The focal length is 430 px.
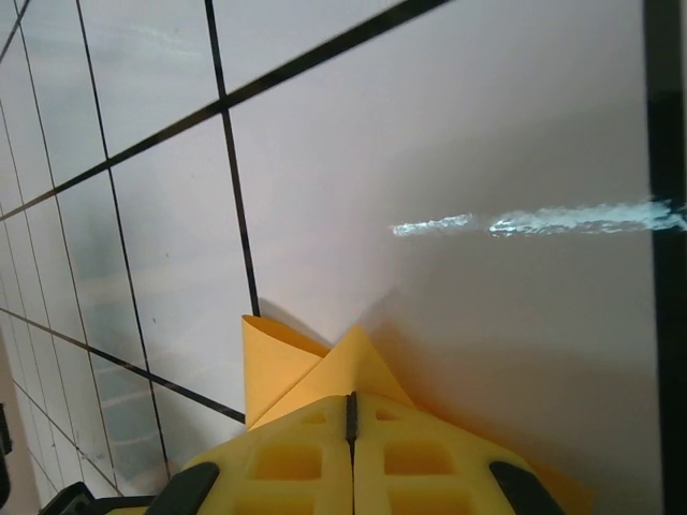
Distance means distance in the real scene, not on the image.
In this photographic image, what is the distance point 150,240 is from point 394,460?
0.457 ft

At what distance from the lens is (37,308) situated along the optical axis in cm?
36.4

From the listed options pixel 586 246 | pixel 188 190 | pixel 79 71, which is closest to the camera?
pixel 586 246

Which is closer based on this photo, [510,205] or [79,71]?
[510,205]

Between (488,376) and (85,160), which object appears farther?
(85,160)

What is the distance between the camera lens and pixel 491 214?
2.85 inches

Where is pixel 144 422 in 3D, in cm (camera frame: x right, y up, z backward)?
(-10.3, -8.3, -21.9)

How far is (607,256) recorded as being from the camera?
0.202ft

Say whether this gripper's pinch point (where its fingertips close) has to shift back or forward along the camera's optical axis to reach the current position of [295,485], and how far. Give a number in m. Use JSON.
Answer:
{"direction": "back", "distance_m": 0.035}

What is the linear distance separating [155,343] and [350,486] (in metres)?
0.156

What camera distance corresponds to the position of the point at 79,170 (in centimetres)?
21.9

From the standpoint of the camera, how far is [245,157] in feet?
0.386

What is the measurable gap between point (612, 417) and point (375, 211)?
5.5cm

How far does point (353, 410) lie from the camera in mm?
81

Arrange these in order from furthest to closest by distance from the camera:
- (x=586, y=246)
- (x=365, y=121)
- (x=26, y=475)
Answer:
1. (x=26, y=475)
2. (x=365, y=121)
3. (x=586, y=246)

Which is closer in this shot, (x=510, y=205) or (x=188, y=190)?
(x=510, y=205)

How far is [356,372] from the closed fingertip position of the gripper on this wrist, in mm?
10

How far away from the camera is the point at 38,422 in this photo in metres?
0.475

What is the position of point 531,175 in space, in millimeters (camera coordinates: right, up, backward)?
(30, 14, -67)

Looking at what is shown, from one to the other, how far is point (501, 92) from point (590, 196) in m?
0.022

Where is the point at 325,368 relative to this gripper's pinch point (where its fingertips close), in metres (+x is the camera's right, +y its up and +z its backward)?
(-0.006, 0.009, -0.008)

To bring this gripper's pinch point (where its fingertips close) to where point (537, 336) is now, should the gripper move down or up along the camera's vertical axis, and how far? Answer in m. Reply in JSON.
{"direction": "up", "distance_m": 0.022}

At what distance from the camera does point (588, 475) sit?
0.069m

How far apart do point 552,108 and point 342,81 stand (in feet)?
0.144

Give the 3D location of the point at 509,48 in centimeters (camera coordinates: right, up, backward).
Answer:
(2.6, 3.3, -6.5)

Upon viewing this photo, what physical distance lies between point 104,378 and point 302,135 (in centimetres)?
23.0

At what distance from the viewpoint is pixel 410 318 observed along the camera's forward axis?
0.088 m
